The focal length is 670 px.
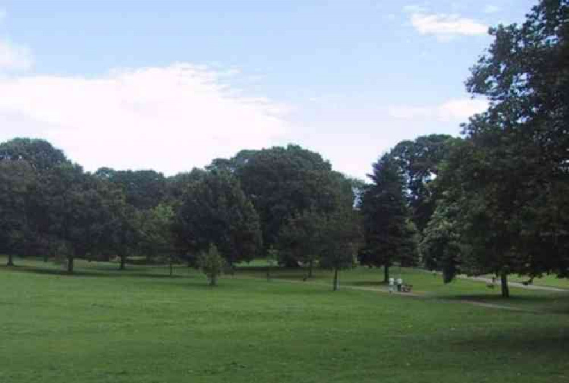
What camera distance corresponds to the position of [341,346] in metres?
17.5

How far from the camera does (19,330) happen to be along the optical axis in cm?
2039

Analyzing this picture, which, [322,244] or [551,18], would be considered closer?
[551,18]

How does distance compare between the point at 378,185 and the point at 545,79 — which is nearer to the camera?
the point at 545,79

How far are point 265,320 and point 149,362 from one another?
1167cm

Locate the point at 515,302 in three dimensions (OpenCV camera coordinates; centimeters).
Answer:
(1343, 646, 3878)

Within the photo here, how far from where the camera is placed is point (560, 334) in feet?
65.3

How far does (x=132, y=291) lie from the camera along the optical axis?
43.1 m

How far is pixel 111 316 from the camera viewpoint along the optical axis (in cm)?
2586

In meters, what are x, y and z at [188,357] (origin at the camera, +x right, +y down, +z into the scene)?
(-2.22, 3.84, 15.45)

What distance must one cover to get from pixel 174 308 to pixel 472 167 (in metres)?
17.1

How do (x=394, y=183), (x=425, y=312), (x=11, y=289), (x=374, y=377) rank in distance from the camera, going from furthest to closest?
1. (x=394, y=183)
2. (x=11, y=289)
3. (x=425, y=312)
4. (x=374, y=377)

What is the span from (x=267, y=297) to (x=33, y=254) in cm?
4480

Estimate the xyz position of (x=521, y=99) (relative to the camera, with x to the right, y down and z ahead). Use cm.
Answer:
(626, -244, 1761)

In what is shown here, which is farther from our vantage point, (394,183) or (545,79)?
(394,183)

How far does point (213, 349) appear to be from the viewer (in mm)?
16828

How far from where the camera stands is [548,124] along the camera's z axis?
16.6m

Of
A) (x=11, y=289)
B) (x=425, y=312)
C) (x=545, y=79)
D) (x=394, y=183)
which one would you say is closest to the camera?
(x=545, y=79)

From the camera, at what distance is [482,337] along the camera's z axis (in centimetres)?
1994

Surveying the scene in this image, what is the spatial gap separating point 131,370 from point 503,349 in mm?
9380

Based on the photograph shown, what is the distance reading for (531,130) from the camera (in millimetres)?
17219

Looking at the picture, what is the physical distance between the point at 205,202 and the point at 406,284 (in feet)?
70.8

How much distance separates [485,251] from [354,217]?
36.6 metres
